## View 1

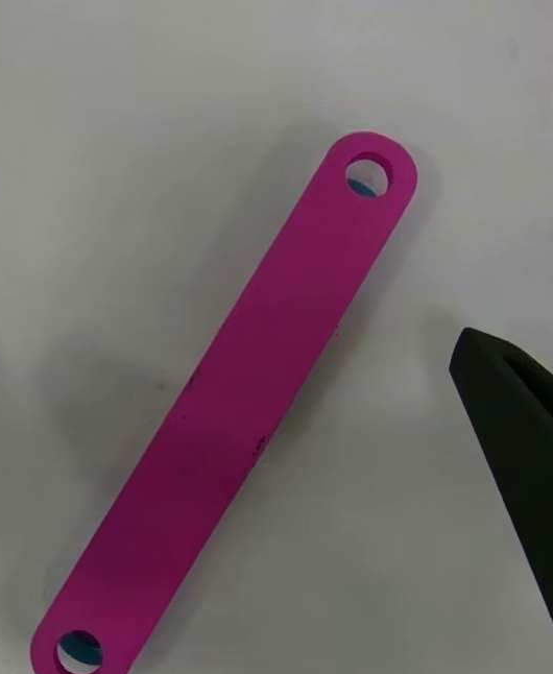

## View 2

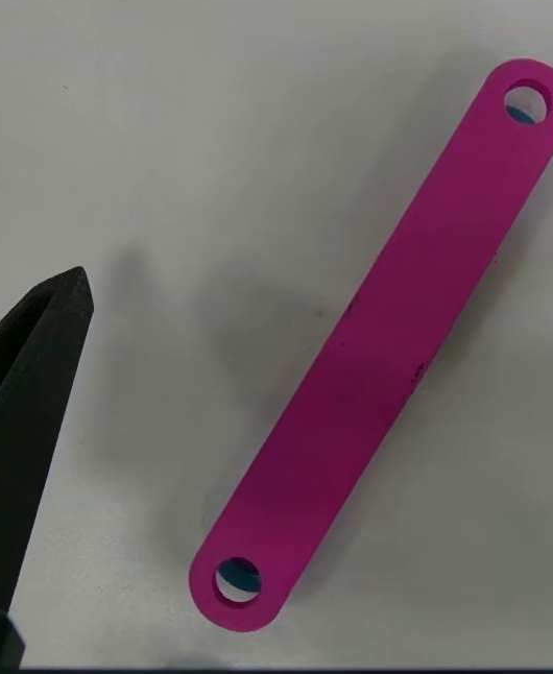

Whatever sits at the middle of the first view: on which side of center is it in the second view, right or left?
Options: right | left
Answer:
right
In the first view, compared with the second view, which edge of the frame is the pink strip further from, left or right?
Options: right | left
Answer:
right
